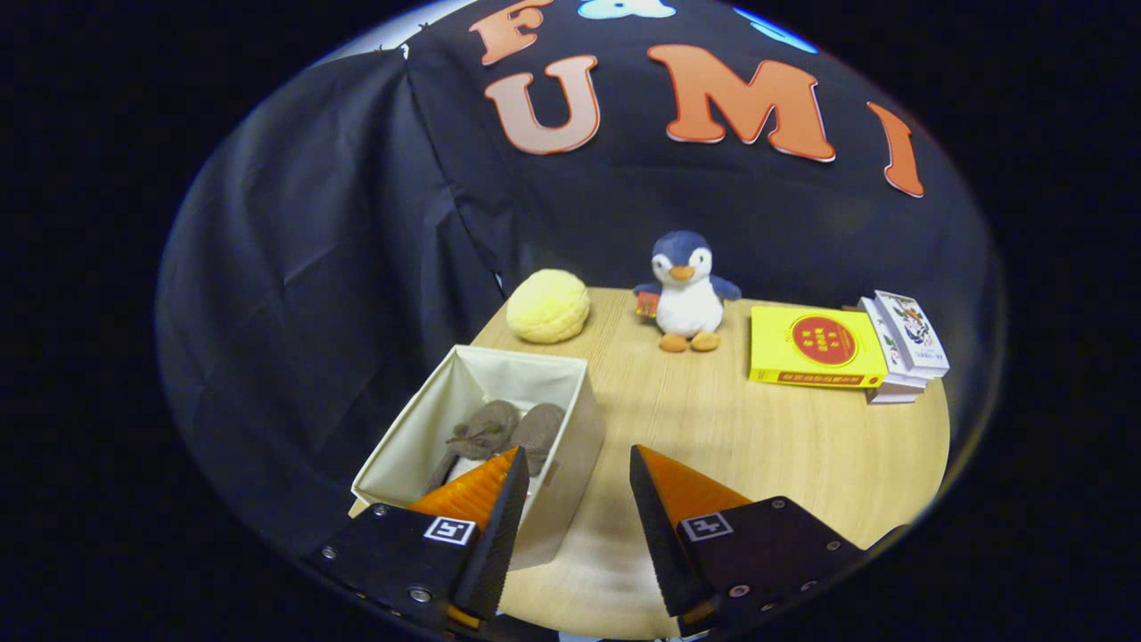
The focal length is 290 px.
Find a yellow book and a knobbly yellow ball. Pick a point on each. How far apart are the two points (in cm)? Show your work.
Yellow book: at (816, 345), depth ~ 37.9 cm
Knobbly yellow ball: at (547, 307), depth ~ 53.0 cm
Gap across the image ~ 47.2 cm
Depth gap = 53.0 - 37.9 = 15.1 cm
Distance = sqrt(gap across the image**2 + depth gap**2) = sqrt(47.2**2 + 15.1**2) = 49.6 cm
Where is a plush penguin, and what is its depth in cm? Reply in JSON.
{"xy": [686, 294], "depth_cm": 46.7}
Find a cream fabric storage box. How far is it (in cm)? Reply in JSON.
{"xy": [570, 419], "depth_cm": 26.5}
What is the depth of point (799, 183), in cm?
38.2
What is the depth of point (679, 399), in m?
0.43
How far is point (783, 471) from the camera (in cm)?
28.6
